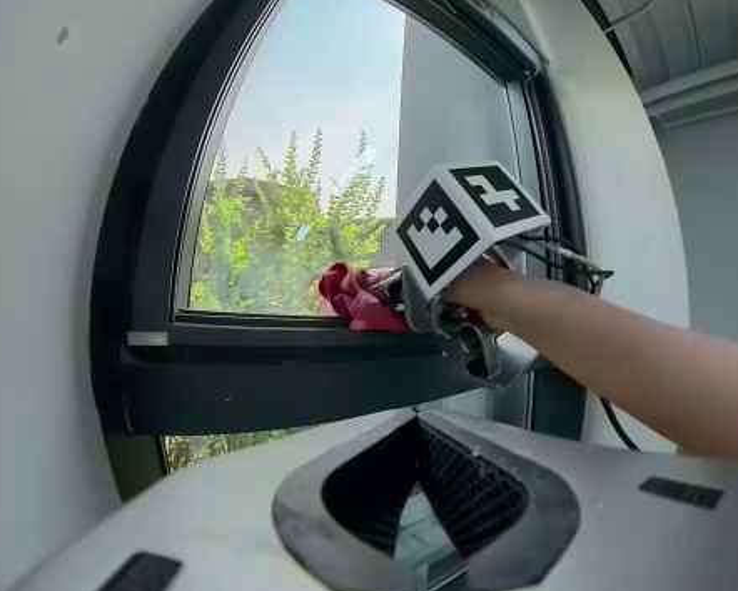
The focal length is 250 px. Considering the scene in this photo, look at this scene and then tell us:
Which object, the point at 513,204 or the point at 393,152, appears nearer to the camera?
the point at 513,204

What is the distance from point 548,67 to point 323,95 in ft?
2.462

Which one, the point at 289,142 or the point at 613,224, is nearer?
the point at 289,142

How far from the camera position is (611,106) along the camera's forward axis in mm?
353

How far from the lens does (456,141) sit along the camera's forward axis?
50.1 cm

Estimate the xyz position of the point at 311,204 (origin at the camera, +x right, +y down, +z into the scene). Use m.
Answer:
(-0.081, -0.124, 0.335)

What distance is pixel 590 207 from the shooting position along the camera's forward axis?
17.72 inches

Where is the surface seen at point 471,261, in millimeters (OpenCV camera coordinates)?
(58, -20, 135)

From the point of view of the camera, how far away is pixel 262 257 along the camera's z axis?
0.303 m

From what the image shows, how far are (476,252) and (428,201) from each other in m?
0.047

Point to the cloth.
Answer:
(354, 299)

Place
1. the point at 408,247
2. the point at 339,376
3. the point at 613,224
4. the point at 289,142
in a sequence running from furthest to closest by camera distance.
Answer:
1. the point at 613,224
2. the point at 289,142
3. the point at 339,376
4. the point at 408,247

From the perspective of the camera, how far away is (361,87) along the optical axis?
1.212 feet

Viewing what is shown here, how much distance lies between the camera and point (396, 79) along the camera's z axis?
0.409m

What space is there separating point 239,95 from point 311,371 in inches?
14.04

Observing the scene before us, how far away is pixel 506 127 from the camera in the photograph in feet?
1.929

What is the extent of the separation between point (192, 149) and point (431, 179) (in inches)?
7.66

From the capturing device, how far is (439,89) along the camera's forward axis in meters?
0.475
